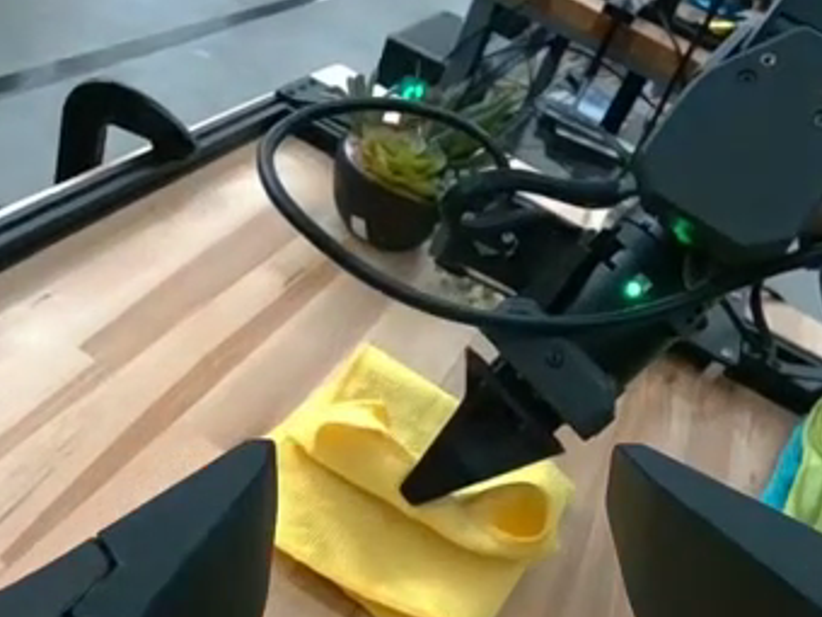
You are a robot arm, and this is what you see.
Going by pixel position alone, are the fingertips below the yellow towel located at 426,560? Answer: No.
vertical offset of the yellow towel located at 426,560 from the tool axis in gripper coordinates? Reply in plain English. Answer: The up/down offset of the yellow towel located at 426,560 from the tool axis, in the end effector's frame, is 17.3 cm down.
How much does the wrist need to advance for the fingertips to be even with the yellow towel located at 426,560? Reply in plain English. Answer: Along where the gripper points, the separation between its tips and the yellow towel located at 426,560 is 22.7 cm.
